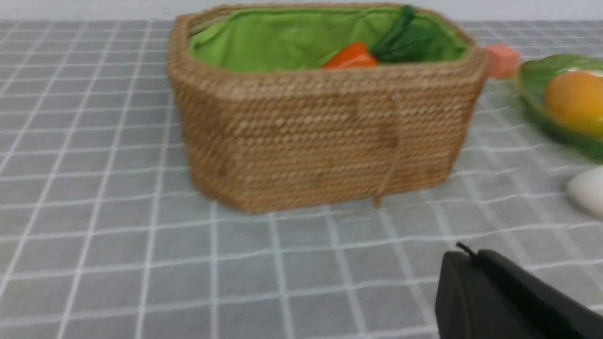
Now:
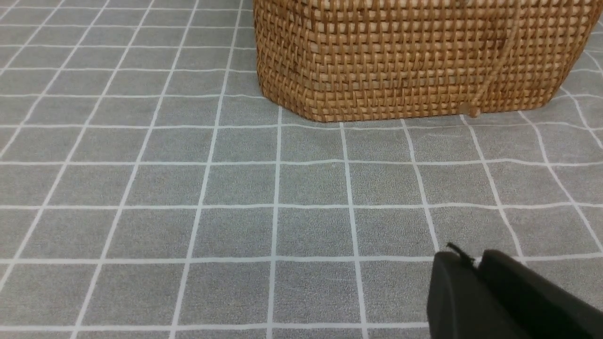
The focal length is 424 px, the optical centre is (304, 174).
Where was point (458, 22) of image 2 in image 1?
[356, 130]
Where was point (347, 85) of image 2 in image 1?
[271, 183]
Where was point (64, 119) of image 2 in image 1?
[0, 233]
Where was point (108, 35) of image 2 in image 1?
[41, 139]
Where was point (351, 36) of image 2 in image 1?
[269, 147]
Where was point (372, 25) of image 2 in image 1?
[285, 137]
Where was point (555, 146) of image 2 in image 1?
[451, 220]
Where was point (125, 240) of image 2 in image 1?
out of view
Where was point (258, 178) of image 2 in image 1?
[195, 275]
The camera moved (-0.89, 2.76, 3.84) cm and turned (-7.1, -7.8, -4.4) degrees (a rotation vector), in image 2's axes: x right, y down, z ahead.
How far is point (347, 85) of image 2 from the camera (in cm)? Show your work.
Same point in image 1: (271, 183)
Lens distortion: small
Without the rotation = (271, 183) rotated by (7.1, 7.8, 4.4) degrees = (330, 130)
Disparity in y = 130 − 85 = 45 px
Pixels from centre = 130 − 174 = -44 px
Depth = (focal length × move down − pixels from centre × move ahead) ÷ disparity = (424 × 2.76 − (-44) × 3.84) ÷ 45 = (1170.24 − (-168.96)) ÷ 45 = 1339.2 ÷ 45 = 29.8 cm
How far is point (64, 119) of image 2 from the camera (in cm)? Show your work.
Same point in image 1: (0, 233)
Lens distortion: small
Without the rotation = (0, 233) rotated by (7.1, 7.8, 4.4) degrees = (80, 158)
Disparity in y = 158 − 119 = 39 px
Pixels from centre = 158 − 174 = -16 px
Depth = (focal length × move down − pixels from centre × move ahead) ÷ disparity = (424 × 2.76 − (-16) × 3.84) ÷ 39 = (1170.24 − (-61.44)) ÷ 39 = 1231.68 ÷ 39 = 31.6 cm
